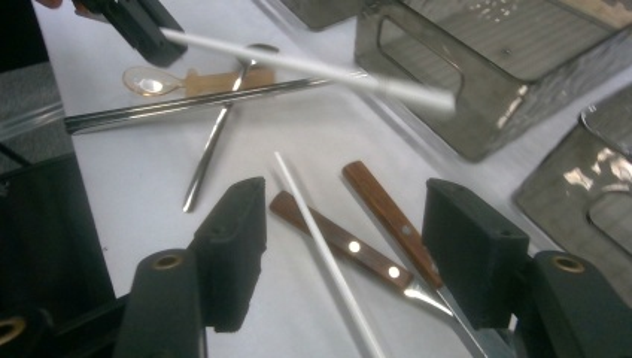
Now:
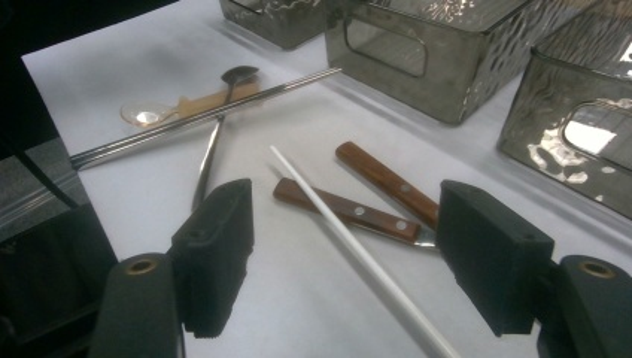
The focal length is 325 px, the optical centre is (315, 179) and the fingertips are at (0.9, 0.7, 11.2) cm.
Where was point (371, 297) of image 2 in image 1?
[349, 342]
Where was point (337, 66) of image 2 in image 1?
[363, 65]
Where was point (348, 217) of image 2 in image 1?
[341, 250]
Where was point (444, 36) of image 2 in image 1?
[486, 72]
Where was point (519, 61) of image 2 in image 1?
[561, 104]
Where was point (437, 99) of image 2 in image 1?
[462, 127]
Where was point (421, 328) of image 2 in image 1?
out of view
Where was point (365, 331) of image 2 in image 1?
out of view
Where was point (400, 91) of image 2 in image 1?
[423, 109]
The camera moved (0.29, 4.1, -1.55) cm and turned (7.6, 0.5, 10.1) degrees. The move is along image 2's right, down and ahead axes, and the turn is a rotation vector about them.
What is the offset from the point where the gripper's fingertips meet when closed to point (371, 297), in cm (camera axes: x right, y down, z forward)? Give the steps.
Same point in image 1: (349, 342)
Lens distortion: small
Corrected for the turn = (349, 342) rotated by (-7.6, -0.5, -10.1) degrees = (383, 390)
Shift in y = 390 − 297 = 93 px
Pixels from centre = 390 − 179 = 211 px
Depth = (focal length × move down − pixels from centre × move ahead) ÷ shift = (325 × 4.1 − 211 × (-1.55)) ÷ 93 = (1332.5 − (-327.05)) ÷ 93 = 1659.55 ÷ 93 = 17.8 cm
Right of the camera = (x − centre x) × depth ÷ focal length = (371 − 315) × 17.8 ÷ 325 = 3.1 cm
Down from the camera = (y − centre y) × depth ÷ focal length = (297 − 179) × 17.8 ÷ 325 = 6.5 cm
From the fingertips = (right, down, depth) − fingertips = (3.1, 6.5, 17.8) − (0.9, 0.7, 11.2) = (2.2, 5.8, 6.6) cm
Is that point where the fingertips would close? no
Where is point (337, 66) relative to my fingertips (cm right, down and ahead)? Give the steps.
Same point in image 1: (363, 65)
Lens distortion: small
Corrected for the turn = (363, 65) rotated by (-7.6, -0.5, -10.1) degrees = (342, 105)
Shift in y = 105 − 66 = 39 px
Pixels from centre = 105 − 179 = -74 px
Depth = (focal length × move down − pixels from centre × move ahead) ÷ shift = (325 × 4.1 − (-74) × (-1.55)) ÷ 39 = (1332.5 − 114.7) ÷ 39 = 1217.8 ÷ 39 = 31.2 cm
Right of the camera = (x − centre x) × depth ÷ focal length = (337 − 315) × 31.2 ÷ 325 = 2.1 cm
Down from the camera = (y − centre y) × depth ÷ focal length = (66 − 179) × 31.2 ÷ 325 = -10.8 cm
From the fingertips = (right, down, depth) − fingertips = (2.1, -10.8, 31.2) − (0.9, 0.7, 11.2) = (1.2, -11.5, 20.0) cm
Is that point where the fingertips would close? no
